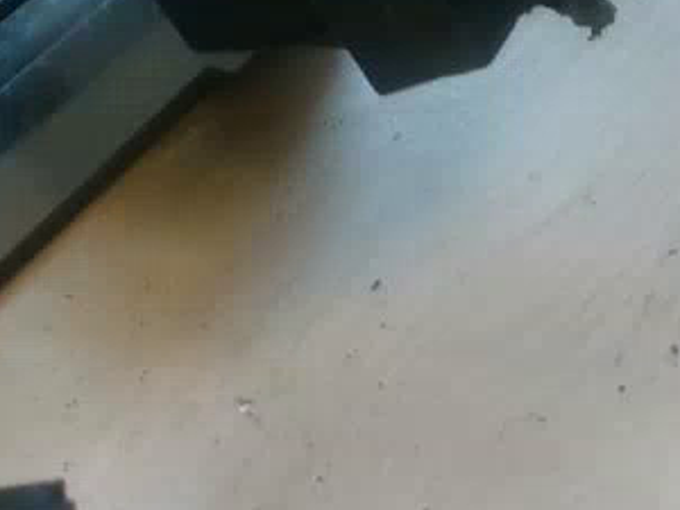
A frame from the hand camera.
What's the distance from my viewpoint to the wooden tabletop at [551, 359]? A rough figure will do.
roughly 37 centimeters

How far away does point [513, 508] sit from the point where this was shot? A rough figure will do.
roughly 34 centimeters

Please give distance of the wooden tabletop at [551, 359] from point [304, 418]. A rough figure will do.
roughly 7 centimeters

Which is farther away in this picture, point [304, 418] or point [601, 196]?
point [601, 196]

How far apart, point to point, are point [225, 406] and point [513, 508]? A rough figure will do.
roughly 8 centimeters

